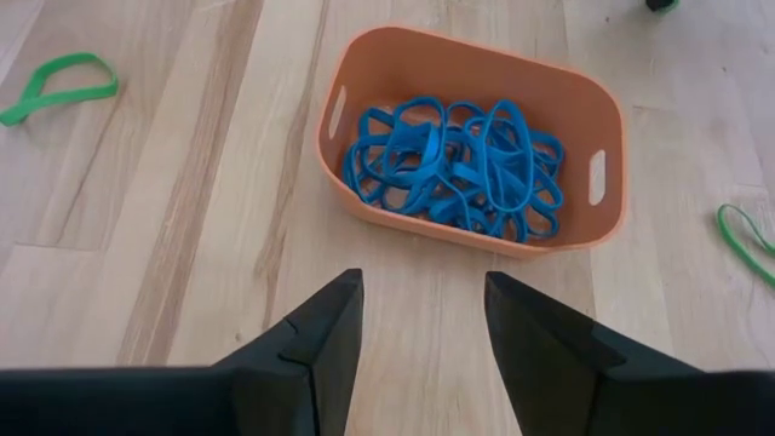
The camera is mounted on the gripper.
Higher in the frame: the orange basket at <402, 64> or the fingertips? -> the orange basket at <402, 64>
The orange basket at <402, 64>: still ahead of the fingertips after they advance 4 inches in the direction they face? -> yes
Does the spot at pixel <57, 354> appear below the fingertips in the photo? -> yes
